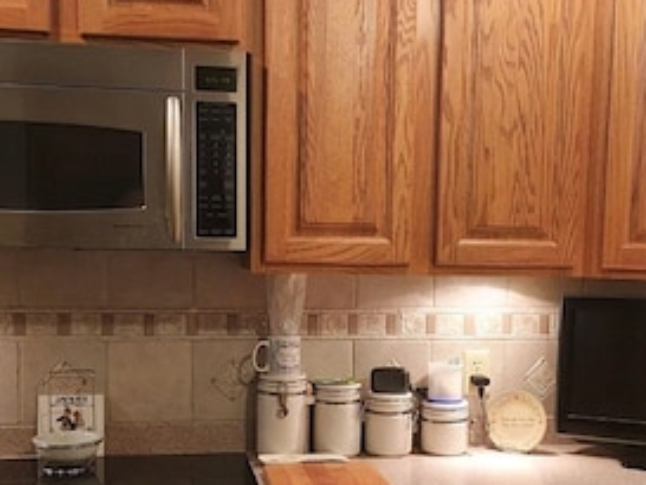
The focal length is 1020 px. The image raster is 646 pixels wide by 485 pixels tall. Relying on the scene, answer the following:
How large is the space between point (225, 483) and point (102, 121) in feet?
2.86

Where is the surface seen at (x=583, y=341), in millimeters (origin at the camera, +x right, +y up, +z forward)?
(695, -266, 2702)

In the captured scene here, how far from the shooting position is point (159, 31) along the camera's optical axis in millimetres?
2367

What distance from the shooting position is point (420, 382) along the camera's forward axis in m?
2.77

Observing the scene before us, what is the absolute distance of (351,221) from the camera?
2.44m

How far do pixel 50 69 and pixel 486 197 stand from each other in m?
1.04

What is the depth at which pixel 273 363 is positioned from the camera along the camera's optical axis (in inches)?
103

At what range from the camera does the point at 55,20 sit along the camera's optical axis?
2352 millimetres

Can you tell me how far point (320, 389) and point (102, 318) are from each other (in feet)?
1.95

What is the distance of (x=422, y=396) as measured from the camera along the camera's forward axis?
272 cm

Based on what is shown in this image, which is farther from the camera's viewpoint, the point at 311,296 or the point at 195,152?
the point at 311,296

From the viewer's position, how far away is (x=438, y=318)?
279 cm

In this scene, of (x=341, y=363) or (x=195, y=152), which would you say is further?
(x=341, y=363)

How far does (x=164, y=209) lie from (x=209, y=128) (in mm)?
206

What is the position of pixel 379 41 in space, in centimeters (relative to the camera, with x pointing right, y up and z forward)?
(13, 47, 246)

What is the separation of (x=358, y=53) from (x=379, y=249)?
0.46 metres

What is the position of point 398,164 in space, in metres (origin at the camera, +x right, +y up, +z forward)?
(0.18, 0.18, 2.46)

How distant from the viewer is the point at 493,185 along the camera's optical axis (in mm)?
2484

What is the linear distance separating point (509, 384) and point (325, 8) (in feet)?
3.72

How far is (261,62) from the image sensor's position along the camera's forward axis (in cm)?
242
